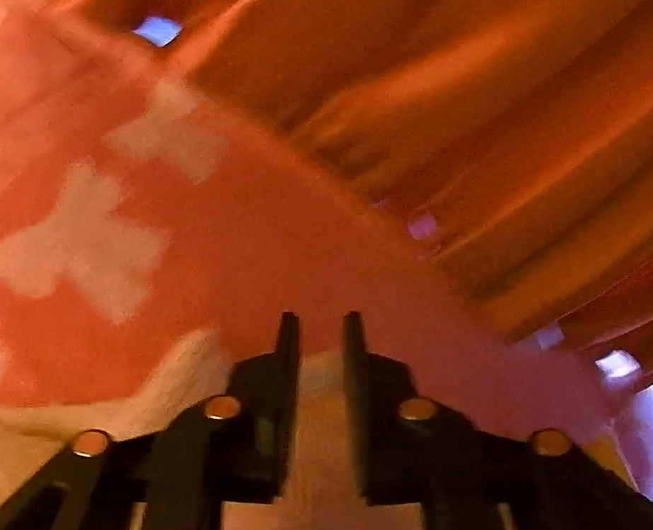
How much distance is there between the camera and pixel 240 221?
1.123ft

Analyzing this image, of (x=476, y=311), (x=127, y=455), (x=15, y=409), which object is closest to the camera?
(x=127, y=455)

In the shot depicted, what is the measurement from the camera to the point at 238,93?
37.3 centimetres

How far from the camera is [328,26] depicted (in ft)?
1.063

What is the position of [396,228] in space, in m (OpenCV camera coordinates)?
(0.085, -0.043, 0.521)

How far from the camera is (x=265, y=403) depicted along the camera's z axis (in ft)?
0.296

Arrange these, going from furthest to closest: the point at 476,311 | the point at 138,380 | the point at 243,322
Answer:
the point at 476,311
the point at 243,322
the point at 138,380

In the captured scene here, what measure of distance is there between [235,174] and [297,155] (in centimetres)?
9.2

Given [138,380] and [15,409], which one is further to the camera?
[138,380]

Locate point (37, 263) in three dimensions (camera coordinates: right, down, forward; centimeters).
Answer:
(-16.0, 0.4, 20.4)

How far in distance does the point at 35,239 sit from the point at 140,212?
0.081 m

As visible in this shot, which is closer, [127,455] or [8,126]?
[127,455]

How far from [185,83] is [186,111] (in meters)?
0.027

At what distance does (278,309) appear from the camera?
0.319 metres

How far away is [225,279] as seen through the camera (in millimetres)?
300

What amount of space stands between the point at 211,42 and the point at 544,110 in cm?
34.0

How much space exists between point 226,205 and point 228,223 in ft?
0.056

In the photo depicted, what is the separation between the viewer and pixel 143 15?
0.326m

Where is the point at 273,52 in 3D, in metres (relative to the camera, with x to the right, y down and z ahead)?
(-0.046, -0.181, 0.340)

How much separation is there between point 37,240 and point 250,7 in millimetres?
236

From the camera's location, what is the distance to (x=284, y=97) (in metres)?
0.388

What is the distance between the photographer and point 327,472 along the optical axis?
0.259 metres
